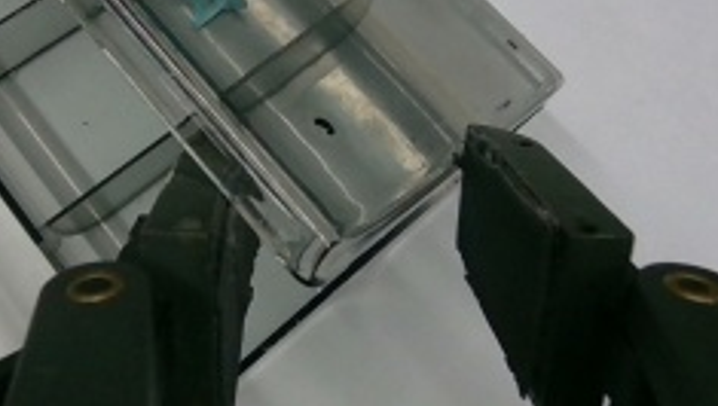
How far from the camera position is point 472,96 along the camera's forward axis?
0.211 m

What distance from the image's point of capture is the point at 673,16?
0.246 metres

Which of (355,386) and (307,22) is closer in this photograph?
(355,386)

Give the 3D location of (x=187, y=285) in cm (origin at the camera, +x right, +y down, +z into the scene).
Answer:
(-1.9, 0.9, 7.4)

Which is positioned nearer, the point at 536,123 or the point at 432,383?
the point at 432,383

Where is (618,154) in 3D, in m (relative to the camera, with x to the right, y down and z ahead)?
(0.086, -0.017, 0.228)

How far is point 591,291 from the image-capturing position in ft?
0.260

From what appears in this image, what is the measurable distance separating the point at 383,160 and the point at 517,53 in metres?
0.055

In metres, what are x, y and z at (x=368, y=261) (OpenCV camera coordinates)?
(0.002, 0.017, 0.204)

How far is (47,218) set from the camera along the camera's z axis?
192mm

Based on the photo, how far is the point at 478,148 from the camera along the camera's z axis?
0.334 feet

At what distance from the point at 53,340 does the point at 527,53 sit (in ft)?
0.492

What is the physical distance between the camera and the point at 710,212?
22.7 cm

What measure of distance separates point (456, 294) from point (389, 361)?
1.14 inches

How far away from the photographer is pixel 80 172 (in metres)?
0.197

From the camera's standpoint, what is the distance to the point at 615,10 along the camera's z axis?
24.3 centimetres

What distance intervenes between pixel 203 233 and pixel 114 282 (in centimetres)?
1.2

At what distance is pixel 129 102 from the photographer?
205 millimetres

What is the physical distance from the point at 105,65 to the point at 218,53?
3.7 cm

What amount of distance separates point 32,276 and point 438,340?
12.0 cm

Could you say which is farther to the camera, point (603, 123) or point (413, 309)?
point (603, 123)
